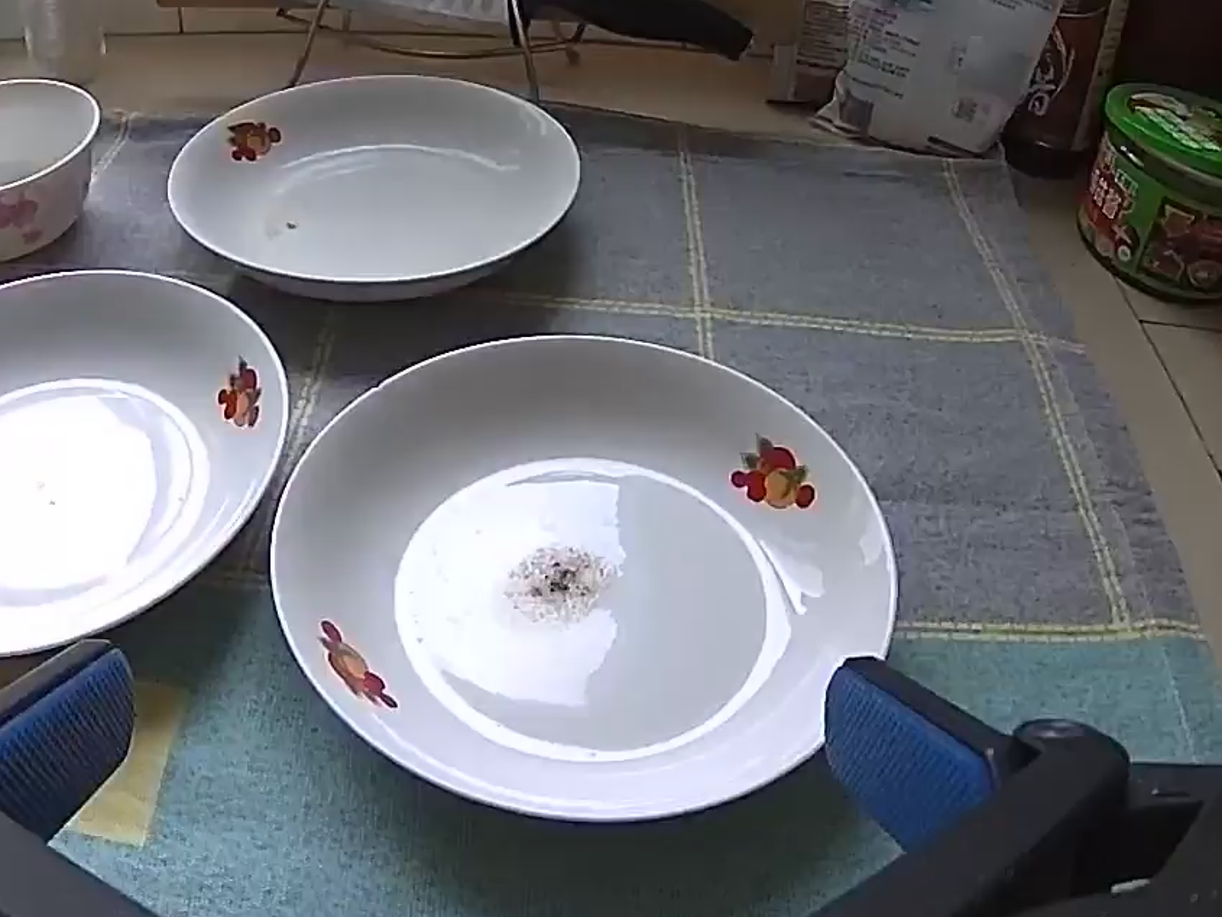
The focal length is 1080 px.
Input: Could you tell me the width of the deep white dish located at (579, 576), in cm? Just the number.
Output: 18.0
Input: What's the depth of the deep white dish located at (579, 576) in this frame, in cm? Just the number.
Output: 33.1
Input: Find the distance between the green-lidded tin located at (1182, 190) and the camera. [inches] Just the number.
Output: 16.8
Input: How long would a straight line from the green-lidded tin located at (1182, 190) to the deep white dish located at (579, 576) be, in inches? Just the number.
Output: 13.9
